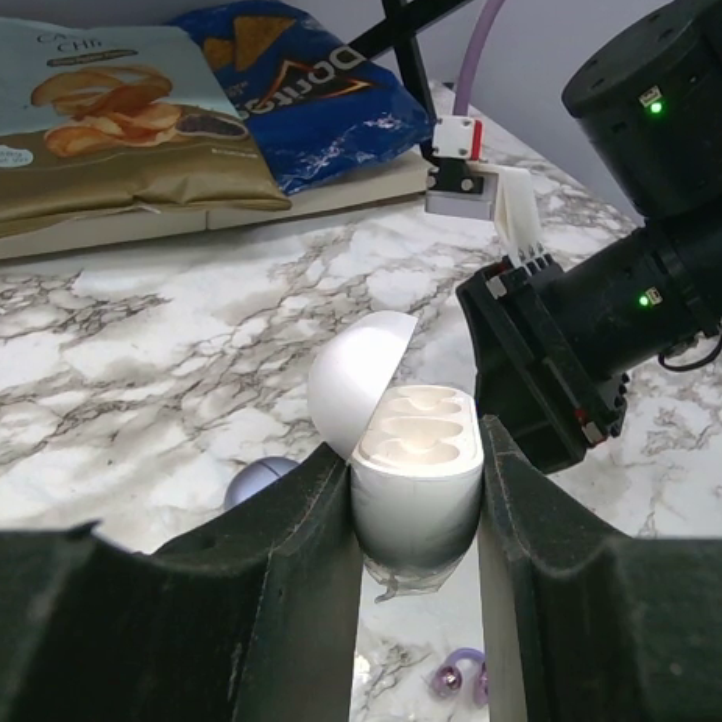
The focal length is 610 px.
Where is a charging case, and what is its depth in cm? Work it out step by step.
Pixel: (410, 442)
Edge pixels: (359, 320), (452, 570)
Apparent size = sqrt((452 - 359)^2 + (570 - 320)^2) = 267 px
Physical size ≈ 4.8 cm
Distance = focal length * physical size / apparent size = 610 * 4.8 / 267 = 11.0 cm
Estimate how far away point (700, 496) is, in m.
0.425
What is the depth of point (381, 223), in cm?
55.0
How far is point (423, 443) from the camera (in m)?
0.109
